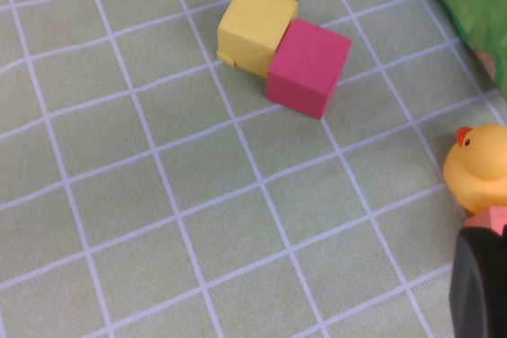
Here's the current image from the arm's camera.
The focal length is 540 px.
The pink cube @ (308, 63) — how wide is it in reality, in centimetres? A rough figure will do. 4
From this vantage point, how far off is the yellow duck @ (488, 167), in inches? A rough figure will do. 11
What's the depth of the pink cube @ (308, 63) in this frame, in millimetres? 300
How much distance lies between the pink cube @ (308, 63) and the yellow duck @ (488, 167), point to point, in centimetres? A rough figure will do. 11
